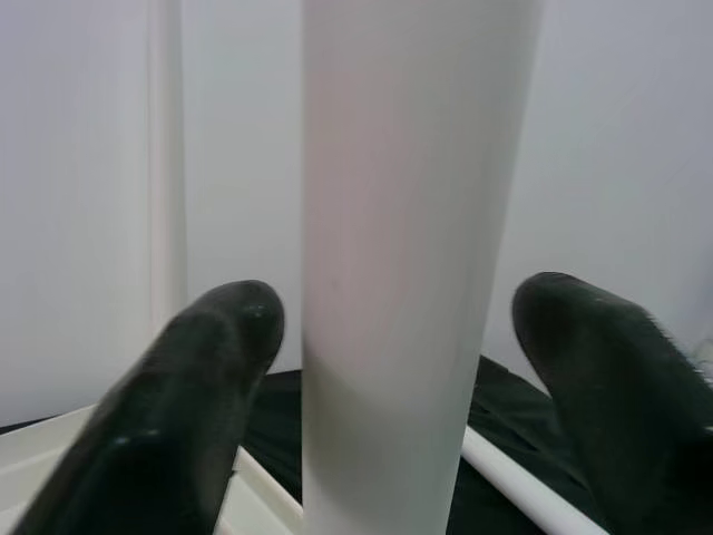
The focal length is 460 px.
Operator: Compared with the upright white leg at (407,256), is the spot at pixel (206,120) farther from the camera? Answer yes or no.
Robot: yes
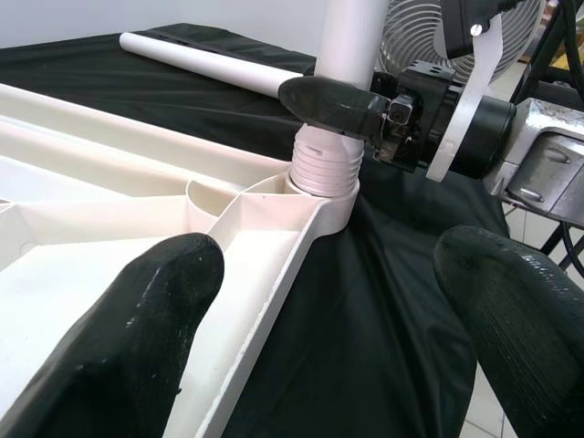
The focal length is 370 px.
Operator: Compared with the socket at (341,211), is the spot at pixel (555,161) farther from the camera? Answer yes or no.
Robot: no
